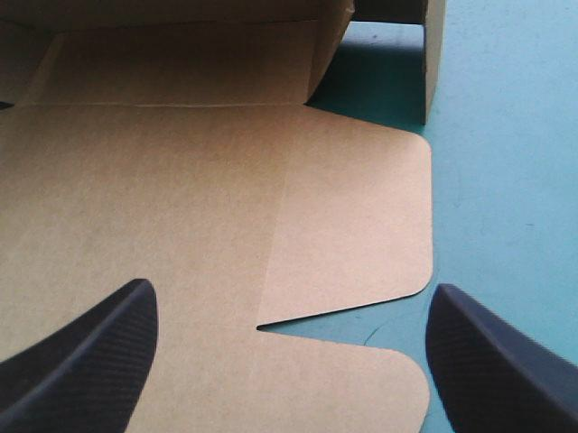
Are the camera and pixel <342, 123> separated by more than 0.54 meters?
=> No
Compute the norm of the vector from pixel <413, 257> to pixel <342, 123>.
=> Around 0.121 meters
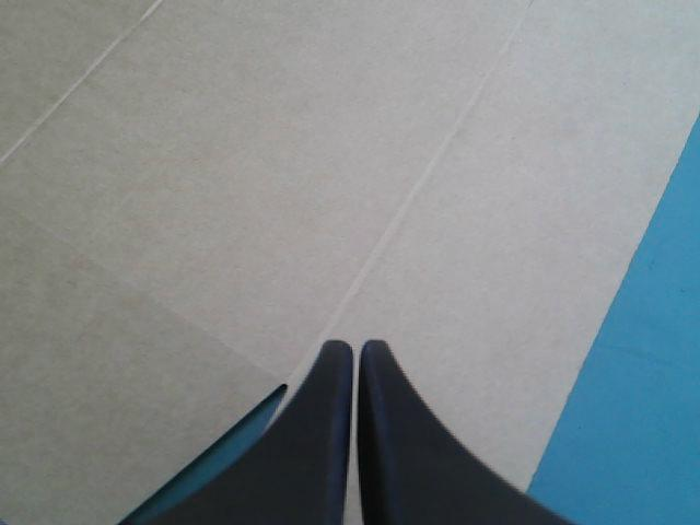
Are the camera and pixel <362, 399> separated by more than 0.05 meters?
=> Yes
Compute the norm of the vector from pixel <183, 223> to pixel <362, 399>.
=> Around 0.180 meters
